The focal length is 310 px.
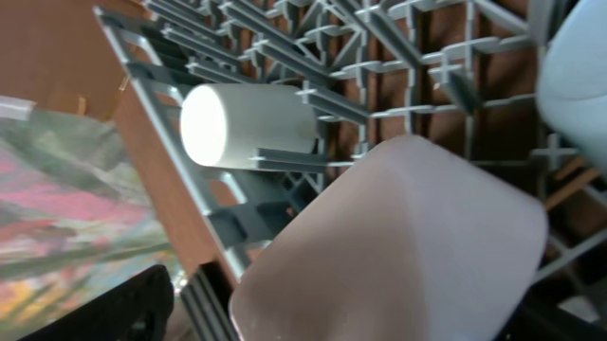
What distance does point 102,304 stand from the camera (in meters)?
0.068

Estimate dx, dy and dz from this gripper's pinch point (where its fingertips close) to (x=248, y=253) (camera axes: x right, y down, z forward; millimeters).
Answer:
(-38, 21, 111)

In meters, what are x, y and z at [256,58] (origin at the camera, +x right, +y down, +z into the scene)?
(-0.048, -0.109, 0.296)

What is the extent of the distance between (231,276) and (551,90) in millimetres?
322

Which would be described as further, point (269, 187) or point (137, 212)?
point (137, 212)

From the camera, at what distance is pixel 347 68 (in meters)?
0.235

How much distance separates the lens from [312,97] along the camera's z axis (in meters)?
0.176

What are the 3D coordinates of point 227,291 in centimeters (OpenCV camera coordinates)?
(-8.9, 13.4, 34.4)

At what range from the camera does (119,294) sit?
0.073 metres

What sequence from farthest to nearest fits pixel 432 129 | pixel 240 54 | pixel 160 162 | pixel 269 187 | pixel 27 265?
pixel 27 265 → pixel 160 162 → pixel 240 54 → pixel 269 187 → pixel 432 129

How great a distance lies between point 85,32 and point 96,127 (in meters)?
0.180

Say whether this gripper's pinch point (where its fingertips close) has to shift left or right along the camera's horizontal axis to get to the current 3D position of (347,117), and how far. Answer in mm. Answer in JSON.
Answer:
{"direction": "right", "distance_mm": 30}

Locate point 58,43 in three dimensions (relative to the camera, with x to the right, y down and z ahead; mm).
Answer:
(-342, -178, 421)

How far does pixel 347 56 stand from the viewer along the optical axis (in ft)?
0.812

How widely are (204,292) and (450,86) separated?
322 mm

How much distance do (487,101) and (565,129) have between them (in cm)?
8.8

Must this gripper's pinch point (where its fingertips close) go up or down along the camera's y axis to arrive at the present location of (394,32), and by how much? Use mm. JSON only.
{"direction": "up", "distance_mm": 112}

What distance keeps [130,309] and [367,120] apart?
7.80 inches

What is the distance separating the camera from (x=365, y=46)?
0.766 feet

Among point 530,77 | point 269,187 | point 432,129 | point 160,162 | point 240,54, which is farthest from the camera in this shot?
point 160,162

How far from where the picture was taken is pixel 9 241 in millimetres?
620

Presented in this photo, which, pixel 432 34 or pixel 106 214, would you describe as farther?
pixel 106 214

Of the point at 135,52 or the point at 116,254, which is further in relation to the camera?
the point at 116,254

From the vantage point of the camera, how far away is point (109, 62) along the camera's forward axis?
47.8 cm

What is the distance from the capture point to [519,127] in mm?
188

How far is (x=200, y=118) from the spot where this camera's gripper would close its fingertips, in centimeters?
15.5

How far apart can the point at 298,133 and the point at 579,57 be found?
6.47 inches
